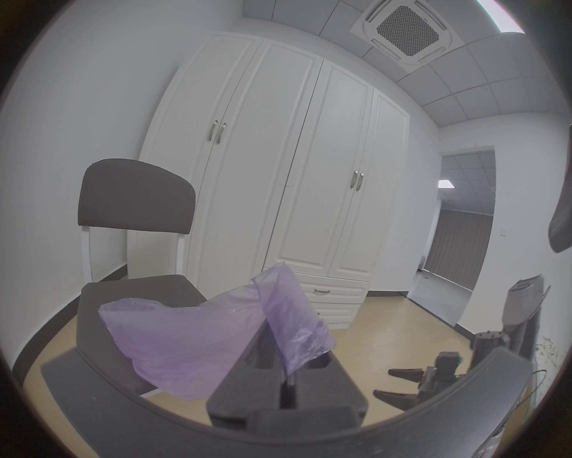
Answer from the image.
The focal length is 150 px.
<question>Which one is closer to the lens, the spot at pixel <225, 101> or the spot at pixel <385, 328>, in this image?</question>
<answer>The spot at pixel <225, 101></answer>
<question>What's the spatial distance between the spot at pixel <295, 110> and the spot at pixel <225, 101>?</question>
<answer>36.3cm</answer>
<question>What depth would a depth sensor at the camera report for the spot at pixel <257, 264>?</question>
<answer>80.5cm</answer>
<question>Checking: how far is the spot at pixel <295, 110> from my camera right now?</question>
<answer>68.8cm</answer>
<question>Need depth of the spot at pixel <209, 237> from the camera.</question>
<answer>72.5cm</answer>
